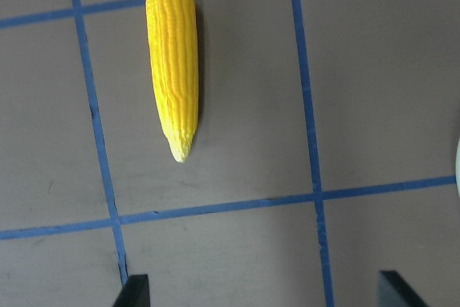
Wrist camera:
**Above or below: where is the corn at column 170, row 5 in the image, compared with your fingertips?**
Above

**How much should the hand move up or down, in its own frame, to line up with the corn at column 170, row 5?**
Up by 18 centimetres

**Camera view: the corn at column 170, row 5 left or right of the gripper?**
Left

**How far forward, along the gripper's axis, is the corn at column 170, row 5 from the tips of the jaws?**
24 centimetres

